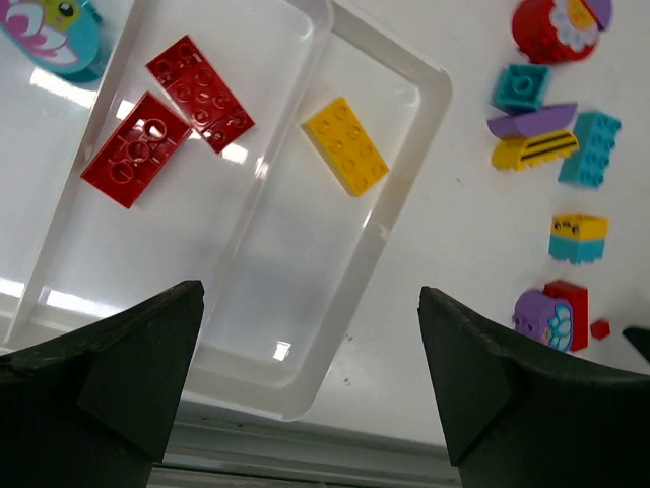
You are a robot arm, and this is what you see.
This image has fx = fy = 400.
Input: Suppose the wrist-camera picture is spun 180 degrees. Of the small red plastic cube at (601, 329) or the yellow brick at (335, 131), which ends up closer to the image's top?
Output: The small red plastic cube.
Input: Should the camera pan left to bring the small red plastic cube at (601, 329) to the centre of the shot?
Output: No.
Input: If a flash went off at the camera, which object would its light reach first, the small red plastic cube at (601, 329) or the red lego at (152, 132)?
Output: The red lego.
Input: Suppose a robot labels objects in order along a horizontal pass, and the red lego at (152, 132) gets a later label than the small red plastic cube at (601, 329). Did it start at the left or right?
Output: Right.
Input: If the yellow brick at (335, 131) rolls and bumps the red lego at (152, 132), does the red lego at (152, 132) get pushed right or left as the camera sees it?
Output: Left.
